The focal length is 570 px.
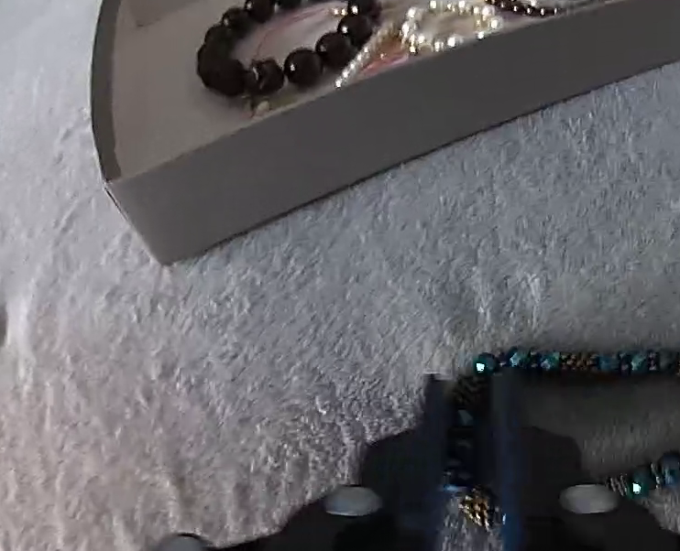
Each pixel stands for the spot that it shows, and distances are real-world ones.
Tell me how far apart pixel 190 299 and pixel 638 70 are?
0.170 metres

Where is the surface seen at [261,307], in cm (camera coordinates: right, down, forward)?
(-2.1, 0.8, 15.1)

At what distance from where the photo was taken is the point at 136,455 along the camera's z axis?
13.3cm

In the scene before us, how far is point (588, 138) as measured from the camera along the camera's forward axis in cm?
16.1

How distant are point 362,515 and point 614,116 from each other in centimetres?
15.1

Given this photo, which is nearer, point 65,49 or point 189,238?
point 189,238

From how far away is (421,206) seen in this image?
0.159 meters

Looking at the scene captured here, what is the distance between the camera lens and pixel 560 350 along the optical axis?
0.405 ft

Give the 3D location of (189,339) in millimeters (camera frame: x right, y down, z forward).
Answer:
(-42, 17, 151)

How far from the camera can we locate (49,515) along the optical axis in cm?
12.7

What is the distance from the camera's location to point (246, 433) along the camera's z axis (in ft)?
0.428

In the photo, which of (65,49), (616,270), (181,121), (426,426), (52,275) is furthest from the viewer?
(65,49)

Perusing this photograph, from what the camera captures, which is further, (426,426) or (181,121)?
(181,121)

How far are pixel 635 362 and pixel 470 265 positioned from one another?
0.162ft

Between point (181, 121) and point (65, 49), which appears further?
point (65, 49)

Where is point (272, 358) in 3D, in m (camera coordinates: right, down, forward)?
(-0.017, 0.021, 0.141)

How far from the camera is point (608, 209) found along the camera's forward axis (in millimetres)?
144

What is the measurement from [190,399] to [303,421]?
32 mm

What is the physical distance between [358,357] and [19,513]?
107mm

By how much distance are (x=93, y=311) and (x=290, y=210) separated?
0.230 feet

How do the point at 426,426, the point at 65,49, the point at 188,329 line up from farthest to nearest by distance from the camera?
the point at 65,49 > the point at 188,329 > the point at 426,426

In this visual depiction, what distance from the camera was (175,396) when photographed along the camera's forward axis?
141mm

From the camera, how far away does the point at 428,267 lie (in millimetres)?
146
